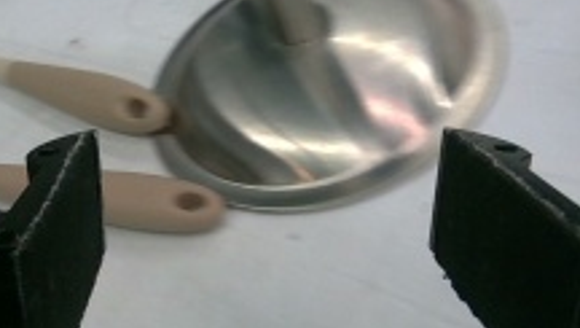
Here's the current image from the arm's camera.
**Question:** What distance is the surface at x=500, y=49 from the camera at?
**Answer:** 220 mm

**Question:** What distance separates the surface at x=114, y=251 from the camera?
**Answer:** 216 mm

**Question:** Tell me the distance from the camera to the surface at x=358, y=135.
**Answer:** 210 mm

